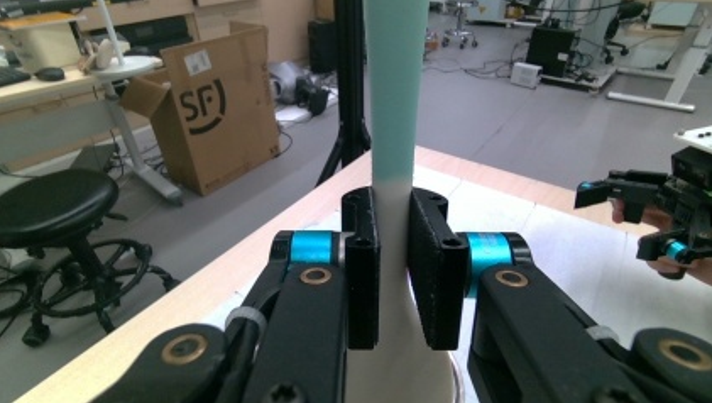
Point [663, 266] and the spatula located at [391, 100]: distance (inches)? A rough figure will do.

Around 19 in, point to point.

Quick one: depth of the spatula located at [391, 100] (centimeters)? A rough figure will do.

It's about 8 cm away.

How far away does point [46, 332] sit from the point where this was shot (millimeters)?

Somewhere near 1149 mm.

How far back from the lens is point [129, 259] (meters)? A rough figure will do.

It's about 1.38 m away.

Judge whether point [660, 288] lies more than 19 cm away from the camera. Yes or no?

Yes

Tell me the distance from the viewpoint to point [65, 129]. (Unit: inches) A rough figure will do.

Depth: 63 in.

